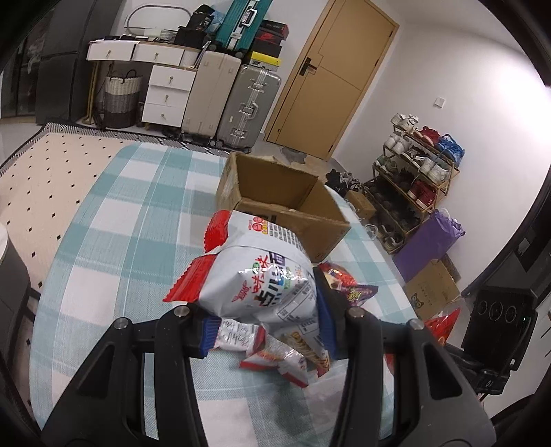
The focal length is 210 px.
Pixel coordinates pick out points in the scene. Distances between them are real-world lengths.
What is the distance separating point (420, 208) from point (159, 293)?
1.675 metres

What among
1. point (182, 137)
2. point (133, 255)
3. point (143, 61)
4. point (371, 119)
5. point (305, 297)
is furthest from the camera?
point (371, 119)

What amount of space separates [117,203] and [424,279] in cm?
164.6

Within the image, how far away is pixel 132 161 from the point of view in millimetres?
388

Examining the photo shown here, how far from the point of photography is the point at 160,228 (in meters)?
0.296

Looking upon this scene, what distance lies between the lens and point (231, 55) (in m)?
1.296

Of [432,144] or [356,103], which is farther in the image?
[356,103]

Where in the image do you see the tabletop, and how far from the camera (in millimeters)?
(121, 220), 270 millimeters

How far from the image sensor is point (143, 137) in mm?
1376

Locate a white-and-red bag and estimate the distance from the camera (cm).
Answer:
[265, 275], 8.2 cm

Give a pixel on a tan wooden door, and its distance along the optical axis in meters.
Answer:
(331, 79), 1.992 meters

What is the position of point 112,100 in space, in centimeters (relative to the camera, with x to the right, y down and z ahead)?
(-128.1, -94.6, 117.2)

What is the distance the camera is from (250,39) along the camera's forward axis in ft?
4.026

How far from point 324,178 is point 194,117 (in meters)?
1.406

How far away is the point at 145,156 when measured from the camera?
1.392ft

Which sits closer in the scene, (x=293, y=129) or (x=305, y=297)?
(x=305, y=297)

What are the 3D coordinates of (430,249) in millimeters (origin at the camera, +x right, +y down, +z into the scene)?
(1124, 231, 1151)

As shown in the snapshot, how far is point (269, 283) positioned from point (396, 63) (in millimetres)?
3017

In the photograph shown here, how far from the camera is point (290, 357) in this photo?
0.641 ft

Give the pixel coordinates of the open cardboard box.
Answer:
(276,199)

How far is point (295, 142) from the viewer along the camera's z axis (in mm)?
2460
